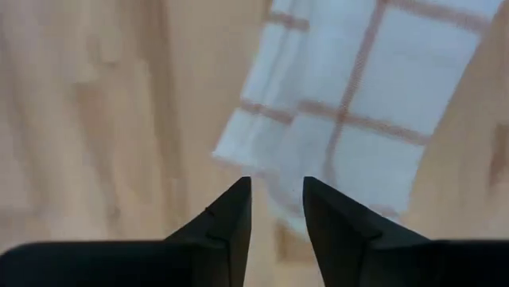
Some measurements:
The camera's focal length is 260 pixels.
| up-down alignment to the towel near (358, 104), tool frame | Up by 0.024 metres. |
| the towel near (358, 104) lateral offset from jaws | Right by 0.056 metres. |
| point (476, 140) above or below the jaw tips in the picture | Above. |
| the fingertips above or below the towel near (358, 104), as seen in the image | Below. |
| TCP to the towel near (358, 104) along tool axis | 0.071 metres. |
